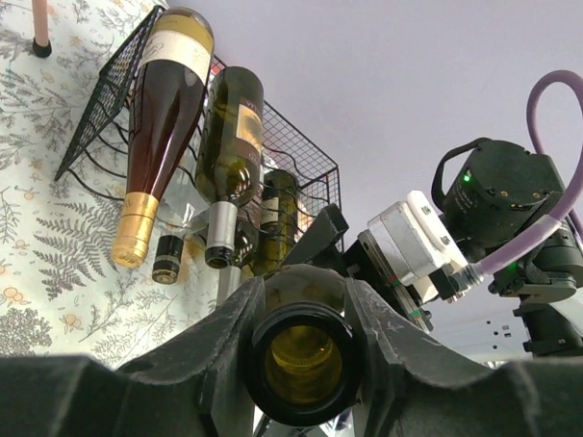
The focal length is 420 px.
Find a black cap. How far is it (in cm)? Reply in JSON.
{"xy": [170, 243], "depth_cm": 48.5}
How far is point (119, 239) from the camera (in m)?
0.35
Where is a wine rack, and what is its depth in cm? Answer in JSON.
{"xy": [291, 154], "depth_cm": 87.1}
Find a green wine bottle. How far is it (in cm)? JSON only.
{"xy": [281, 192], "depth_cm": 69.6}
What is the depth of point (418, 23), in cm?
68.7
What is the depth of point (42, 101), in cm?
49.3
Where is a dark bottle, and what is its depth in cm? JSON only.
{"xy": [176, 60], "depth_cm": 44.0}
